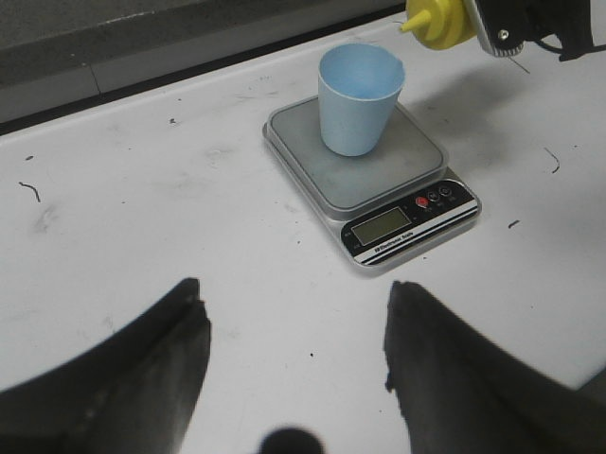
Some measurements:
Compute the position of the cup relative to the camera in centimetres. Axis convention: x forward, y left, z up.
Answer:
[43.5, -5.4, 12.0]
